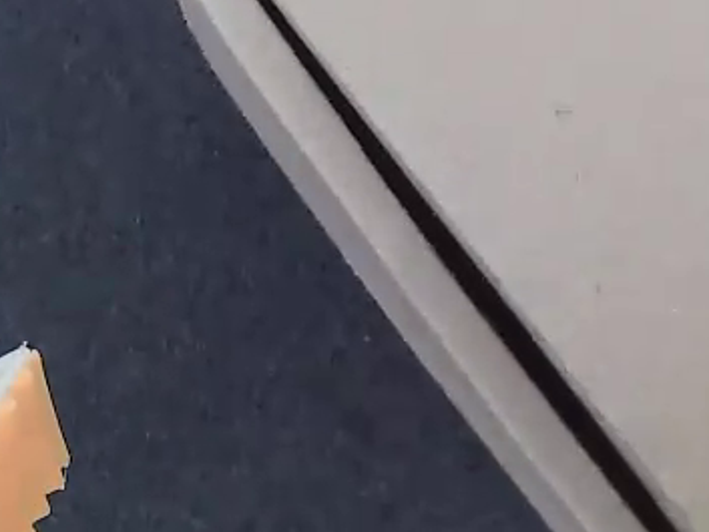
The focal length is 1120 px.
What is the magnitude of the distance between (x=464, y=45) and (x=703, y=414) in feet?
0.17

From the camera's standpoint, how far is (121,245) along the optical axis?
0.22m

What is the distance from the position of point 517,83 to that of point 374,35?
0.02 meters

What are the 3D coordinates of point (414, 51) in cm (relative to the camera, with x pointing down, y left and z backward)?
(-2.5, -0.7, -12.9)

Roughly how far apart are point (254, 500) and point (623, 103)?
12.3 centimetres

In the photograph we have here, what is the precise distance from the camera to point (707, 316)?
128 mm

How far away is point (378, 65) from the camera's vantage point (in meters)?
0.13

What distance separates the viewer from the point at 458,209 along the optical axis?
0.13m

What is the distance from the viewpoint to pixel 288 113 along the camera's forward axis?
13.1 centimetres

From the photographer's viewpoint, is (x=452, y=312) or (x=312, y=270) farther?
(x=312, y=270)

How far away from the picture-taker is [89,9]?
218mm

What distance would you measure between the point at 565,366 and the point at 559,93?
3.2 centimetres

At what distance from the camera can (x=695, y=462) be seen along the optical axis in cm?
12.7

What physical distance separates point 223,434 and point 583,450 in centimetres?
10.3

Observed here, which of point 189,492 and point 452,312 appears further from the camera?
point 189,492

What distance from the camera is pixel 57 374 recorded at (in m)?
0.22

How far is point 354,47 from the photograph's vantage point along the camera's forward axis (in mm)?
129

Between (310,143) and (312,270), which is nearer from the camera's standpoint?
(310,143)

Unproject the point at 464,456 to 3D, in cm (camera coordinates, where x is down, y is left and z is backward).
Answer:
(3.9, -2.2, -22.1)

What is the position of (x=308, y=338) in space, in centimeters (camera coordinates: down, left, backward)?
(1.4, 0.9, -21.9)
